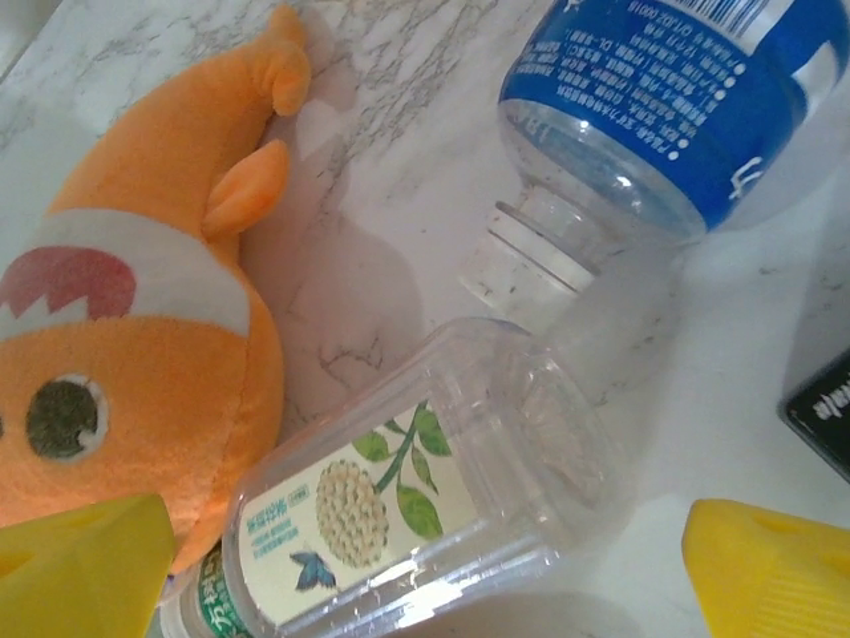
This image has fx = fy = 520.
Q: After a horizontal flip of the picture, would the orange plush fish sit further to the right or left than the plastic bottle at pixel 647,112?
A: right
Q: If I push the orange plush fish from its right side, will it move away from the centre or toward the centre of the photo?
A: away from the centre
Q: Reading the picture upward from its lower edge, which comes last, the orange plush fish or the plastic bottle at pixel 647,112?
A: the plastic bottle
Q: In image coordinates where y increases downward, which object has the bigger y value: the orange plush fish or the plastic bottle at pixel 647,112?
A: the orange plush fish
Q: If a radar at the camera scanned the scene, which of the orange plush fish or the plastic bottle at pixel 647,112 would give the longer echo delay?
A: the orange plush fish
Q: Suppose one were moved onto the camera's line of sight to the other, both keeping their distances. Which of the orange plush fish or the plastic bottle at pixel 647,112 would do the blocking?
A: the plastic bottle
